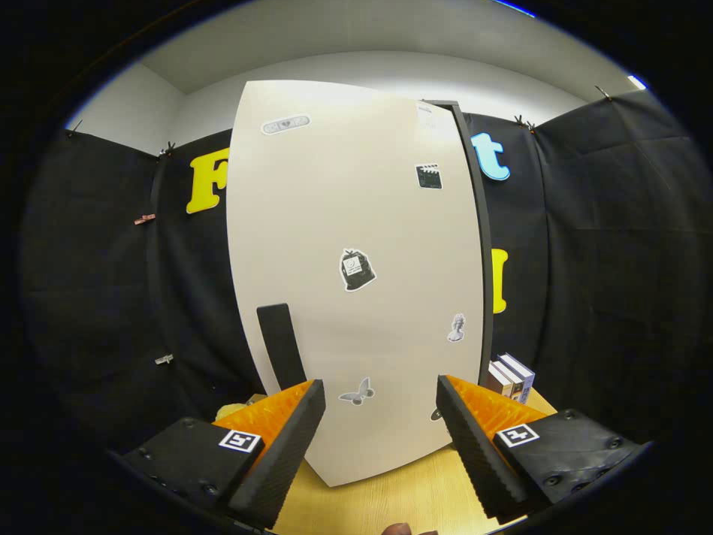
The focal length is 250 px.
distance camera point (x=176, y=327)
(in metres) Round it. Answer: 0.75
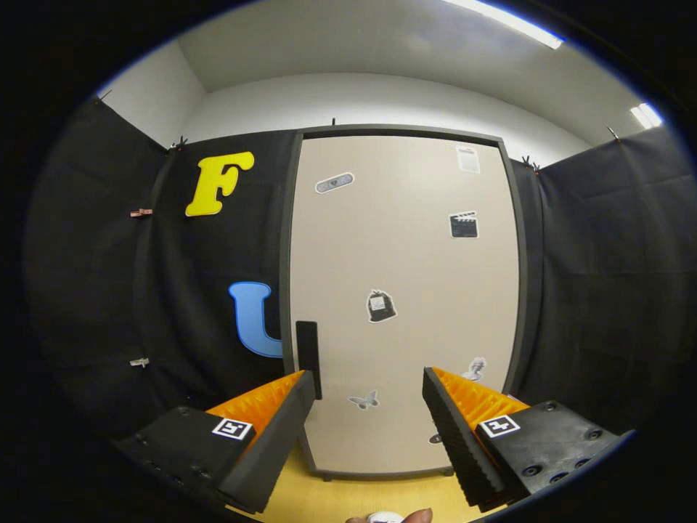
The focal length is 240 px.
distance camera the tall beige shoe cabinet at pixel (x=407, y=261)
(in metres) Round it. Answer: 0.32
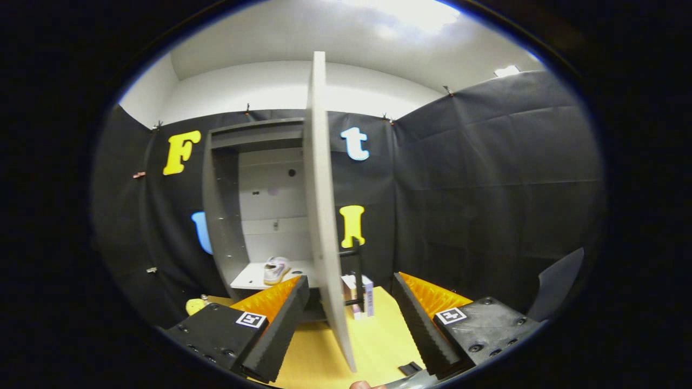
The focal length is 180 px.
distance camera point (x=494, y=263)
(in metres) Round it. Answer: 0.56
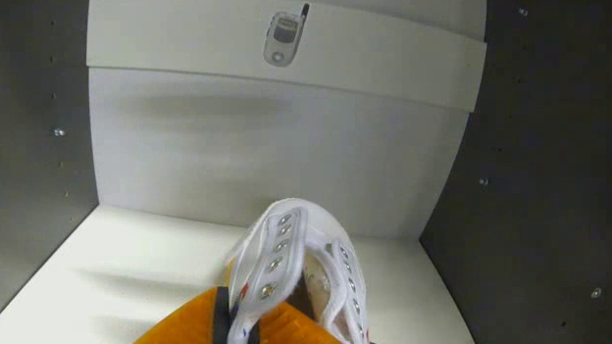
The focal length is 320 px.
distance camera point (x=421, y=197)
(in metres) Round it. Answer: 0.30
